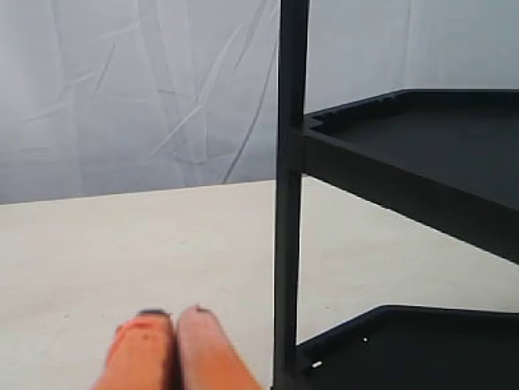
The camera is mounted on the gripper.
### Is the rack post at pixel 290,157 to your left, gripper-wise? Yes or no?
no

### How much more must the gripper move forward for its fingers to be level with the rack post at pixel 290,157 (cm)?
22.8

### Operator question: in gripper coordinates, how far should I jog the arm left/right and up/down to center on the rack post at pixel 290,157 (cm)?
right by 6.3, down by 3.8

